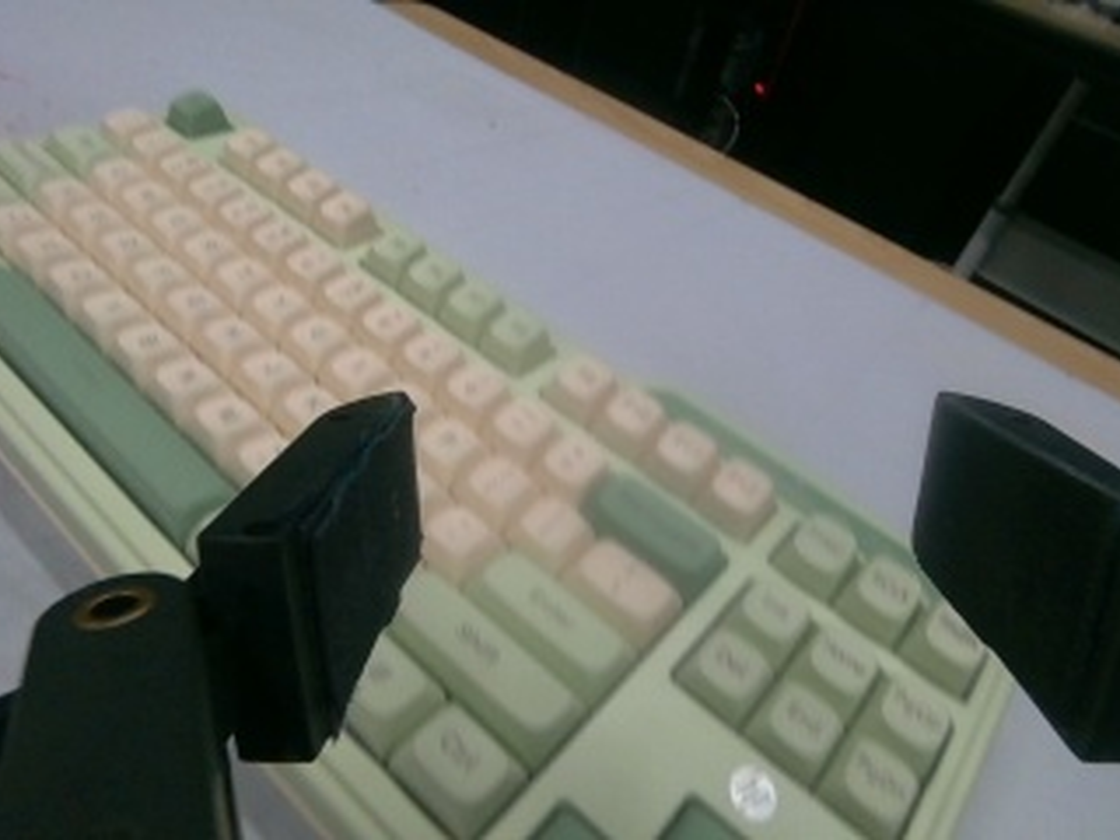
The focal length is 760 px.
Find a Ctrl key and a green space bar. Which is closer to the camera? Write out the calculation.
Ctrl key: at (456, 768), depth ~ 14.6 cm
Green space bar: at (162, 470), depth ~ 18.1 cm
Compare the depths: 14.6 < 18.1
Closer: Ctrl key
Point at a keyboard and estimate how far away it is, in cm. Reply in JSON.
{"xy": [677, 663], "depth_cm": 17.8}
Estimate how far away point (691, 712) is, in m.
0.170
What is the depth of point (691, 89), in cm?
187.3
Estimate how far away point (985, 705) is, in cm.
18.6
